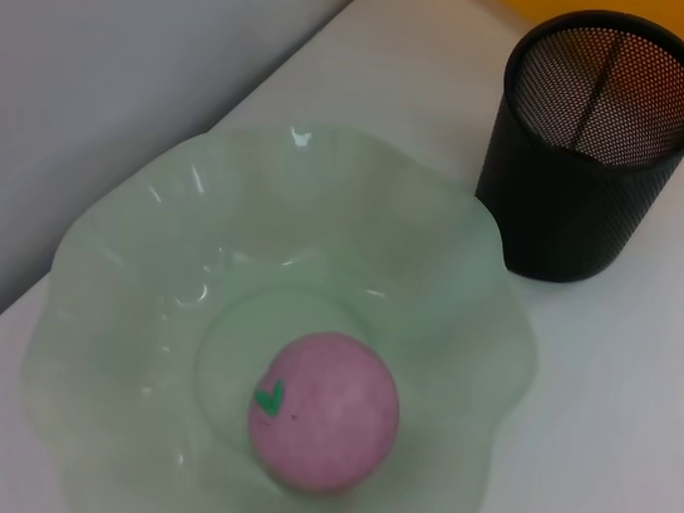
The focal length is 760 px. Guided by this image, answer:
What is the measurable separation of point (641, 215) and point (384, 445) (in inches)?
6.30

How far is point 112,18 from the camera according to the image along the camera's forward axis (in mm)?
351

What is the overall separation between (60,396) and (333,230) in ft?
0.511

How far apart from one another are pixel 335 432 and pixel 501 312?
9.5 centimetres

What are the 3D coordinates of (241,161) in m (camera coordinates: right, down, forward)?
(-0.049, -0.047, 0.376)

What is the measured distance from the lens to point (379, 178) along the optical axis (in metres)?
0.378

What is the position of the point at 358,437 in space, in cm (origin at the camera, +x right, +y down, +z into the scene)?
(0.7, 7.3, 30.9)

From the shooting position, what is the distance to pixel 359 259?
39.7 centimetres

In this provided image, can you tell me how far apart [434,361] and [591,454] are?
0.082 meters

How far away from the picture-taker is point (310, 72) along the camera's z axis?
46.7 cm

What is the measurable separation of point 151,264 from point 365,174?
0.115 metres

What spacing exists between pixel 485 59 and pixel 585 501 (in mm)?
258

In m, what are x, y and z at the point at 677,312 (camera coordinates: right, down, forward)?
(0.166, 0.028, 0.389)

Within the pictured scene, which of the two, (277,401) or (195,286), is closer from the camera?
(277,401)

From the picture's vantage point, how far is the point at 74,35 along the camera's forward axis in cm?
34.0

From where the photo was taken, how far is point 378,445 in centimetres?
31.6

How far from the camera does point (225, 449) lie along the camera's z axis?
359mm

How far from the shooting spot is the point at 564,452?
35.8 centimetres

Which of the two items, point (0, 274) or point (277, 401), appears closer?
point (277, 401)

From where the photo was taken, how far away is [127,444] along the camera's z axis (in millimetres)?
343

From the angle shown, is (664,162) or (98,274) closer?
(664,162)
